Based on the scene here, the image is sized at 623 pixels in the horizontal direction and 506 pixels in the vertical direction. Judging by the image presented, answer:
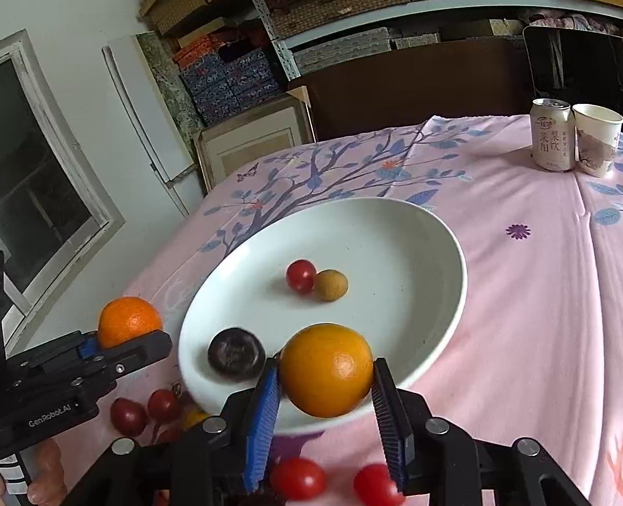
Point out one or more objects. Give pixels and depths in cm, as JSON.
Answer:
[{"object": "drink can", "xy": [550, 134], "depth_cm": 28.8}, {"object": "smaller yellow-orange fruit", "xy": [327, 369], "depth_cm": 11.0}, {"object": "cherry tomato", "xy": [300, 275], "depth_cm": 28.2}, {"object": "small tan fruit", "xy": [330, 285], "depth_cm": 26.2}, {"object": "dark fruit", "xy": [235, 353], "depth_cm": 22.9}, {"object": "pink tablecloth", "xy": [578, 298], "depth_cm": 17.6}]

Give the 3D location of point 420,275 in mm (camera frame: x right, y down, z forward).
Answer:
(90, 17, 246)

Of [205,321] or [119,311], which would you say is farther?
[205,321]

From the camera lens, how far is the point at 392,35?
0.98 metres

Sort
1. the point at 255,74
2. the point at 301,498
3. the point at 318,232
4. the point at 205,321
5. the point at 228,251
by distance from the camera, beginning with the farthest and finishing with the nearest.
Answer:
the point at 255,74
the point at 228,251
the point at 318,232
the point at 205,321
the point at 301,498

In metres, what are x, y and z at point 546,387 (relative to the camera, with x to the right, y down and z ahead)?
(0.149, 0.081, 0.143)

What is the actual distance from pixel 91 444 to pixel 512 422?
39.5 centimetres

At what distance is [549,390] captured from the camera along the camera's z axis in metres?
0.14

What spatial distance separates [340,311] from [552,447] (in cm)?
19.6

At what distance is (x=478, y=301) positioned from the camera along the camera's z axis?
21.8 centimetres

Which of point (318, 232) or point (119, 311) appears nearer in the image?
point (119, 311)

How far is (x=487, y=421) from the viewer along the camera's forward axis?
0.15 metres

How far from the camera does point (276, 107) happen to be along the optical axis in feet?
4.01

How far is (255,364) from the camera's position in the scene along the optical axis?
0.747 feet

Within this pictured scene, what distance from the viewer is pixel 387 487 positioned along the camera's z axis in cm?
12.3

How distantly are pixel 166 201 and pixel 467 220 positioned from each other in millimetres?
1451

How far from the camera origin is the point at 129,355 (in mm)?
151

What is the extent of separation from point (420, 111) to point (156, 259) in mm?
1020
